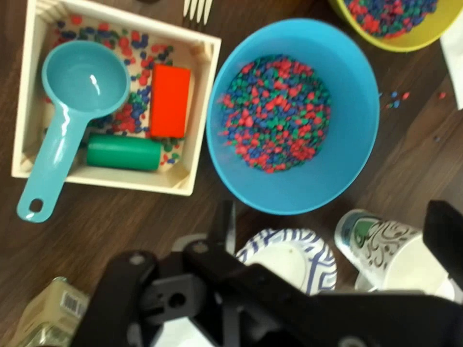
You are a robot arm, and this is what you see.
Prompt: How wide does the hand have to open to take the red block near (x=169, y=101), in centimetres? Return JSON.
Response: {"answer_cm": 3.1}

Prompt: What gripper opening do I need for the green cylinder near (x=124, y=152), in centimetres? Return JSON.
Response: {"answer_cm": 2.9}

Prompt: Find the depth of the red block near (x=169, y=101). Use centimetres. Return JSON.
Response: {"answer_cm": 31.0}

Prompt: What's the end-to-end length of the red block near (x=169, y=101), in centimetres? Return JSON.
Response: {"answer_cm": 6.2}

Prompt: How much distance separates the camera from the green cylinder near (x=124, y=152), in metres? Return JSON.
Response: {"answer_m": 0.313}

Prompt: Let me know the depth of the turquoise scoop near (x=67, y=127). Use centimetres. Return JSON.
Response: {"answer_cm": 26.6}

